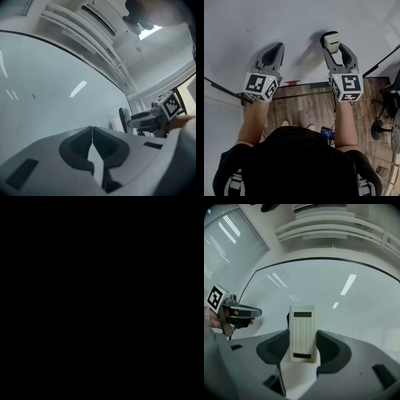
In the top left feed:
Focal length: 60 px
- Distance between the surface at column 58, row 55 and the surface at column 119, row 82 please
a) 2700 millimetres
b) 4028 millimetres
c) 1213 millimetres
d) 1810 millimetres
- a
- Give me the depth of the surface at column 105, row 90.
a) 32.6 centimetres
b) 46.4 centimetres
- a
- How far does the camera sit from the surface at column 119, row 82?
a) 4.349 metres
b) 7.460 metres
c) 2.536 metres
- c
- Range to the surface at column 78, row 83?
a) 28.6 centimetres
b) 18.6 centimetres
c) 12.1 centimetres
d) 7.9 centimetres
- b
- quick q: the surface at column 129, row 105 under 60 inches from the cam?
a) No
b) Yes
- b
